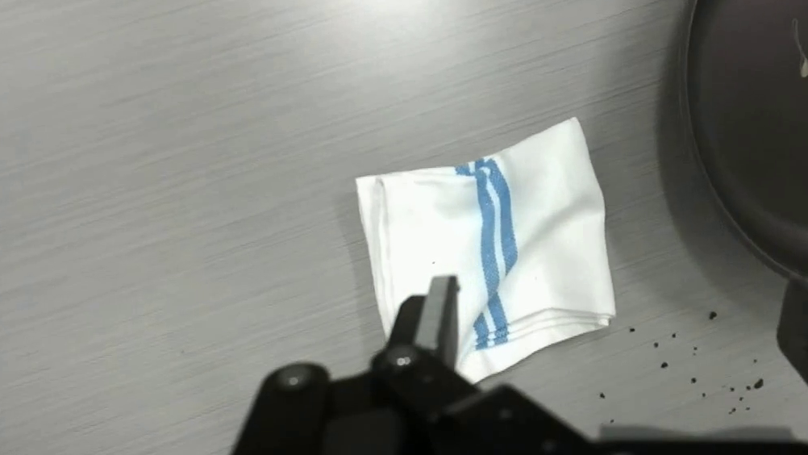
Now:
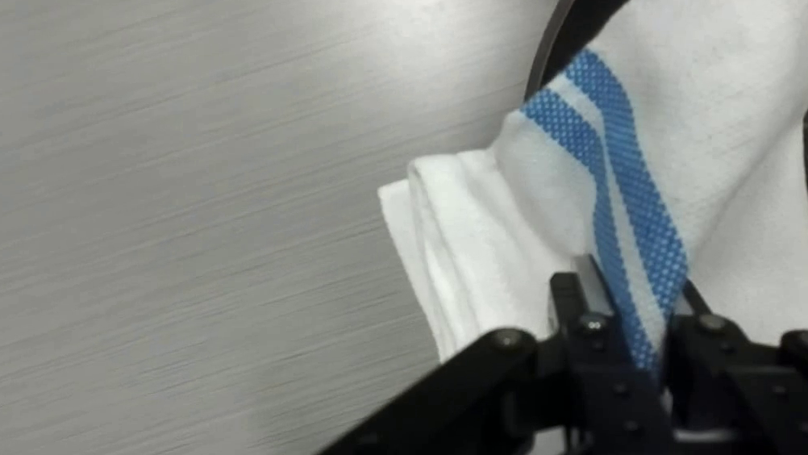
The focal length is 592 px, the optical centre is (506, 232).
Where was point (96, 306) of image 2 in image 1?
[291, 198]
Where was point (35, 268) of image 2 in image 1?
[233, 166]
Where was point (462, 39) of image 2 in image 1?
out of view
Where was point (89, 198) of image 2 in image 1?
[281, 103]
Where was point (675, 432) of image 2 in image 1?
on the gripper
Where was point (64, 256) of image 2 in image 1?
[260, 155]
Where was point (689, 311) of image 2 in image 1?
on the gripper
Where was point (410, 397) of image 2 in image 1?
on the gripper
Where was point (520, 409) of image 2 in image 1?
on the gripper
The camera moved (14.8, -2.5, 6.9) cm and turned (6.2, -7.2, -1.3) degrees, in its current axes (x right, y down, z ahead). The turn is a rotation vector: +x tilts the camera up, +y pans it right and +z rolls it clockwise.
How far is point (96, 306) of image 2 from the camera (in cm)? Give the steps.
Same point in image 1: (291, 198)
Lens distortion: small
Without the rotation = (291, 198) rotated by (-6.2, 7.2, 1.3) degrees = (372, 258)
Shift in x = 372 - 96 = 276 px
Pixels from centre = 372 - 506 = -134 px
Depth = (focal length * move right - pixels from centre * move ahead) / shift = (592 * 14.8 - (-134) * 6.9) / 276 = (8761.6 - (-924.6)) / 276 = 9686.2 / 276 = 35.1 cm
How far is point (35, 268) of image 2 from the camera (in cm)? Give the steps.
Same point in image 1: (233, 166)
Lens distortion: small
Without the rotation = (233, 166) rotated by (-6.2, 7.2, 1.3) degrees = (321, 227)
Shift in x = 321 - 35 = 286 px
Pixels from centre = 321 - 506 = -185 px
Depth = (focal length * move right - pixels from centre * move ahead) / shift = (592 * 14.8 - (-185) * 6.9) / 286 = (8761.6 - (-1276.5)) / 286 = 10038.1 / 286 = 35.1 cm
